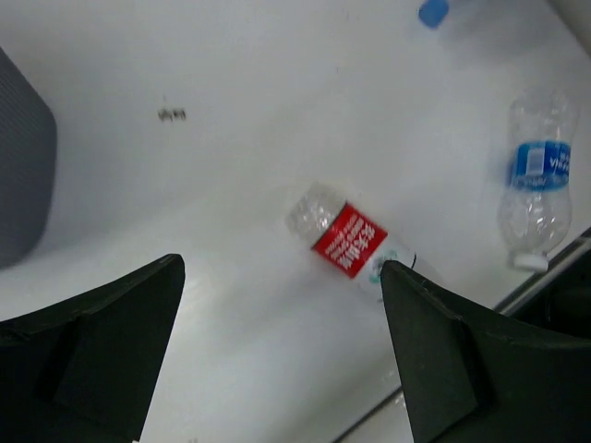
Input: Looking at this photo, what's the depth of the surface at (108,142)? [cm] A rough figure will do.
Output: 39 cm
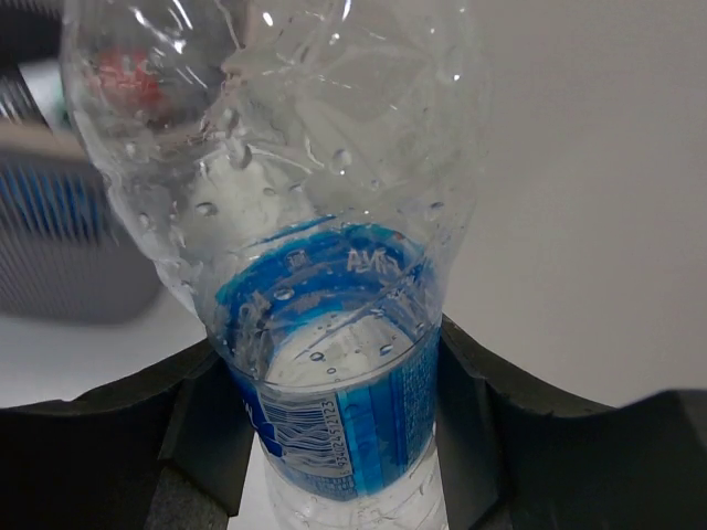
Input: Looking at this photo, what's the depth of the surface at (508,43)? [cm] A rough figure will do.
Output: 36 cm
